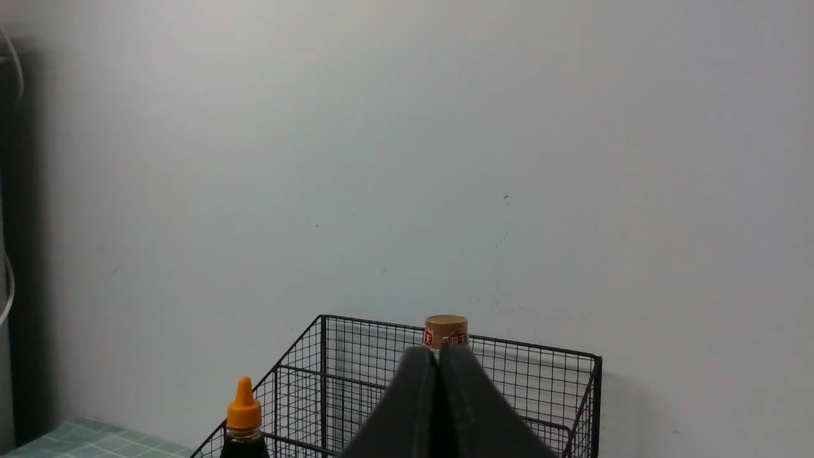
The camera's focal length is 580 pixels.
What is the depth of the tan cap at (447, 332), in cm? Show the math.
Real span ≈ 3.3 cm
Opposite edges: (424, 332), (467, 332)
Span in the image = 467 − 424 = 43 px
Depth = focal length × real span ÷ span in the image = 580 × 3.3 ÷ 43 = 44.5 cm
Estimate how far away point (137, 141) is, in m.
0.885
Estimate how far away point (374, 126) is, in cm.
69.0
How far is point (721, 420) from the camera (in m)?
0.559
